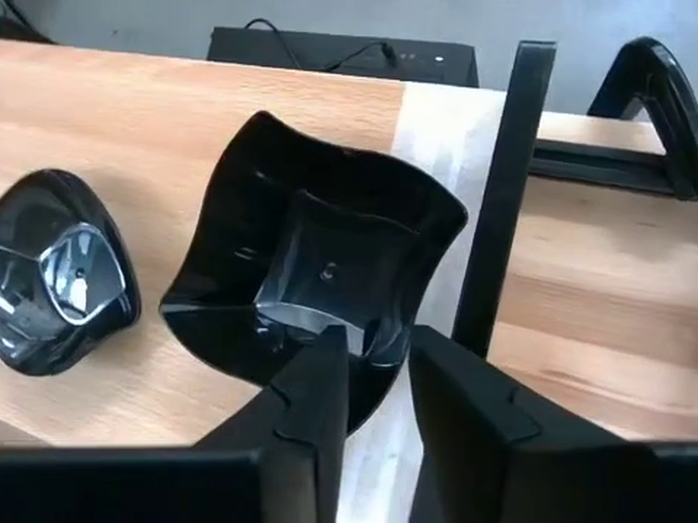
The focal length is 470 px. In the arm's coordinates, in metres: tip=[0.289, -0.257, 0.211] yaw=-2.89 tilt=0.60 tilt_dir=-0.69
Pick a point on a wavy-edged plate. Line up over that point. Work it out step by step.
Wavy-edged plate: pixel (317, 262)
Where the gripper would land: (440, 332)
Gap right in the image ≈ -0.039 m
Gap up in the image ≈ 0.025 m
Image right, in the arm's axes = (cos(yaw), sin(yaw)) = (cos(-2.89), sin(-2.89)) = (-0.969, -0.249)
Image up, in the arm's axes = (-sin(yaw), cos(yaw)) = (0.249, -0.969)
Move = gap right × image right + gap up × image up = -0.039 × (-0.969, -0.249) + 0.025 × (0.249, -0.969) = (0.044, -0.015) m
New position = tip + move = (0.289, -0.257) + (0.044, -0.015) = (0.333, -0.272) m
Distance to move = √(0.044² + (-0.015)²) = 0.046 m
Lined up before the move (within 0.02 m)? 0.046 ≥ 0.02, so no
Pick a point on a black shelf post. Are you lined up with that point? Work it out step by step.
Black shelf post: pixel (502, 189)
Where the gripper would land: (440, 332)
Gap right in the image ≈ 0.026 m
Gap up in the image ≈ 0.043 m
Image right, in the arm's axes = (cos(yaw), sin(yaw)) = (cos(-2.89), sin(-2.89)) = (-0.969, -0.249)
Image up, in the arm's axes = (-sin(yaw), cos(yaw)) = (0.249, -0.969)
Move = gap right × image right + gap up × image up = 0.026 × (-0.969, -0.249) + 0.043 × (0.249, -0.969) = (-0.014, -0.048) m
New position = tip + move = (0.289, -0.257) + (-0.014, -0.048) = (0.275, -0.305) m
Distance to move = √((-0.014)² + (-0.048)²) = 0.050 m
Lined up (within 0.02 m)? 0.050 ≥ 0.02, so no
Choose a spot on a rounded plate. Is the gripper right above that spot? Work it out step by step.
Rounded plate: pixel (48, 284)
Where the gripper would land: (440, 332)
Gap right in the image ≈ -0.155 m
Gap up in the image ≈ 0.018 m
Image right, in the arm's axes = (cos(yaw), sin(yaw)) = (cos(-2.89), sin(-2.89)) = (-0.969, -0.249)
Image up, in the arm's axes = (-sin(yaw), cos(yaw)) = (0.249, -0.969)
Move = gap right × image right + gap up × image up = -0.155 × (-0.969, -0.249) + 0.018 × (0.249, -0.969) = (0.155, 0.021) m
New position = tip + move = (0.289, -0.257) + (0.155, 0.021) = (0.444, -0.236) m
Distance to move = √(0.155² + 0.021²) = 0.156 m
Lined up (within 0.02 m)? 0.156 ≥ 0.02, so no
